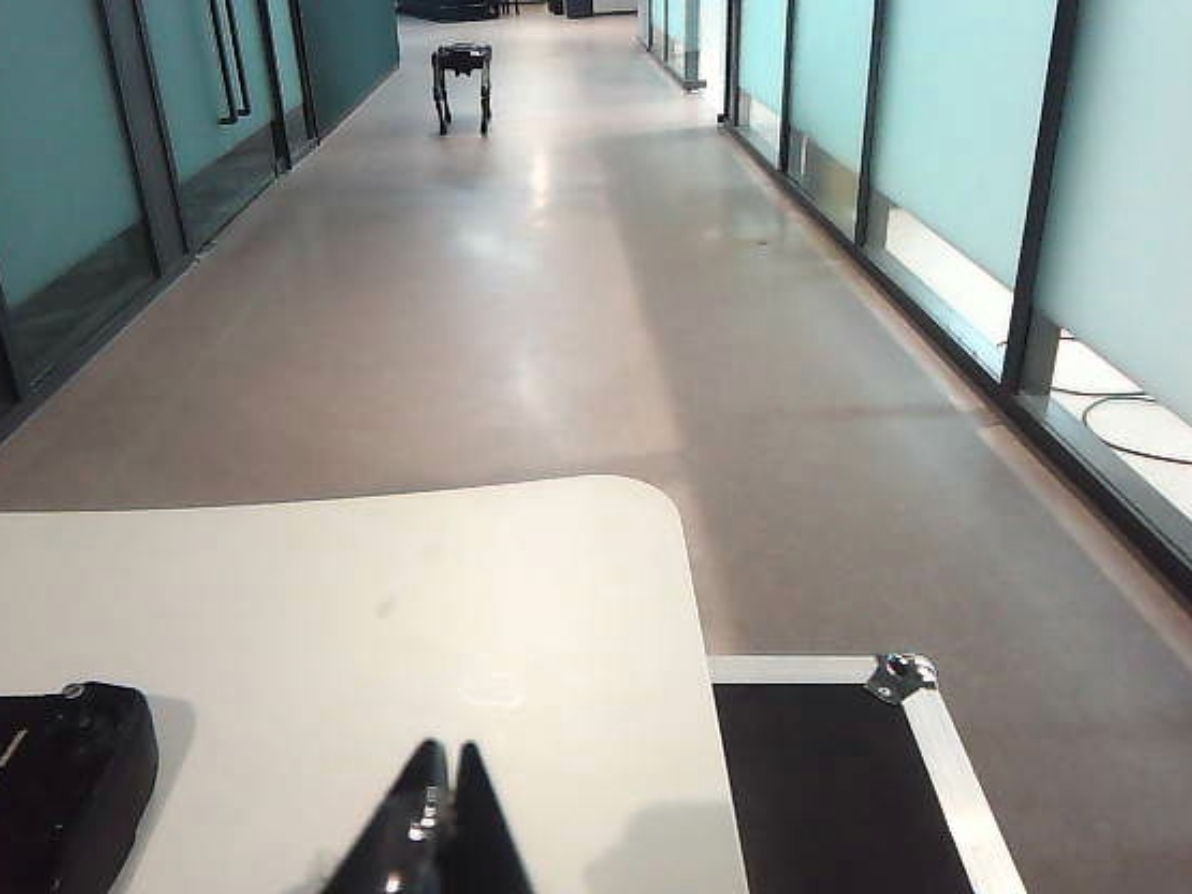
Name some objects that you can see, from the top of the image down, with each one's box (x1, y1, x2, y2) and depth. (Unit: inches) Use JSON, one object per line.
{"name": "black stool", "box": [432, 43, 492, 135], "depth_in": 227.3}
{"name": "black case", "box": [709, 653, 1024, 894], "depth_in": 24.0}

